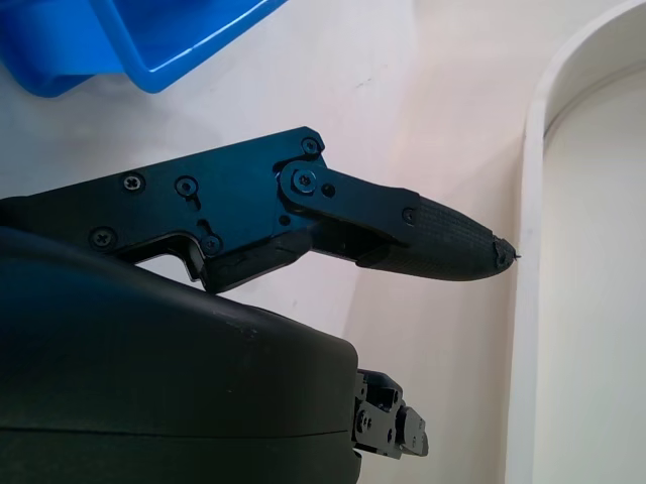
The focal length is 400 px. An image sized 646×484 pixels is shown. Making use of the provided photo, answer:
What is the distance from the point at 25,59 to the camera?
16.9cm

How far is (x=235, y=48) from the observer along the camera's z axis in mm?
279

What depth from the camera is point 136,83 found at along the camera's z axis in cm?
15.3

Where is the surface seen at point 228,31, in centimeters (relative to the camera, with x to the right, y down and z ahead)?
(-4.8, -10.0, 18.6)

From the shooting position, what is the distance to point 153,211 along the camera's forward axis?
74mm

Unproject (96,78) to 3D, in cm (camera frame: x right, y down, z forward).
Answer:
(-11.9, -8.3, 19.8)

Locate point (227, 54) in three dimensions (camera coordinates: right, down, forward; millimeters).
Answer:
(-72, -130, 273)

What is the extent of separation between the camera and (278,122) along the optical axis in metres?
0.32

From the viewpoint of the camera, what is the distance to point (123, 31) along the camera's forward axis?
0.455ft

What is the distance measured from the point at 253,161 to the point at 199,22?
0.14 m

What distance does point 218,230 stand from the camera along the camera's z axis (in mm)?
77

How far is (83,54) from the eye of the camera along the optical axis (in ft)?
0.52

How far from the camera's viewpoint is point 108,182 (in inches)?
2.85
